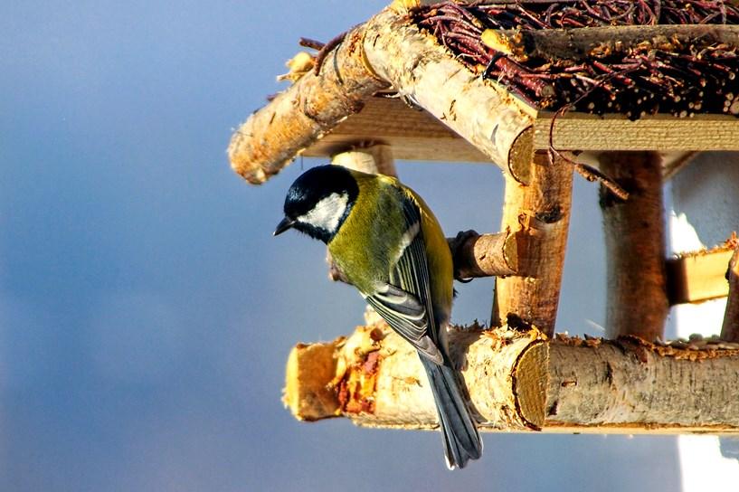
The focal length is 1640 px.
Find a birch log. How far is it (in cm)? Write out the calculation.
Position in the image: (635, 246)
Endpoints: (631, 152), (637, 335)
Size in pixels = √((637 - 631)² + (335 - 152)²) = 183 px
Real size ≈ 8.1 cm
Distance from the camera = focal length × real size / size in pixels = 1640 × 8.1 / 183 = 72.6 cm
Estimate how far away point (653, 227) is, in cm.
72.6
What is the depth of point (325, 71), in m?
0.67
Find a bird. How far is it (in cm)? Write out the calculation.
Position in the image: (391, 273)
Endpoints: (331, 165), (480, 455)
Size in pixels = √((480 - 331)² + (455 - 165)²) = 326 px
Real size ≈ 13.2 cm
Distance from the camera = focal length × real size / size in pixels = 1640 × 13.2 / 326 = 66.4 cm
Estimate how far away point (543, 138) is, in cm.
53.9
